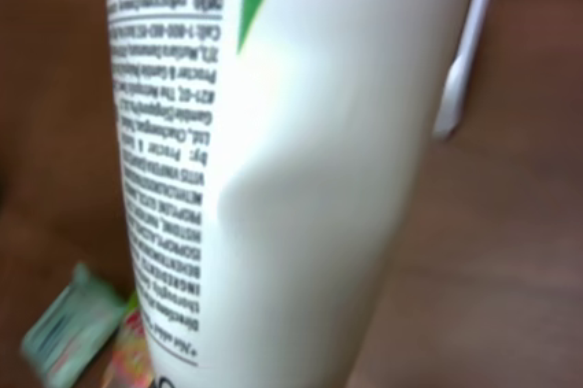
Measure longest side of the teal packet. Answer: The estimated length of the teal packet is 4.3 inches.
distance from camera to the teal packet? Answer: Seen from the camera, the teal packet lies at a depth of 17.0 inches.
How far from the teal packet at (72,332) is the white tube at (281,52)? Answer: The distance from the white tube at (281,52) to the teal packet at (72,332) is 17.3 inches.
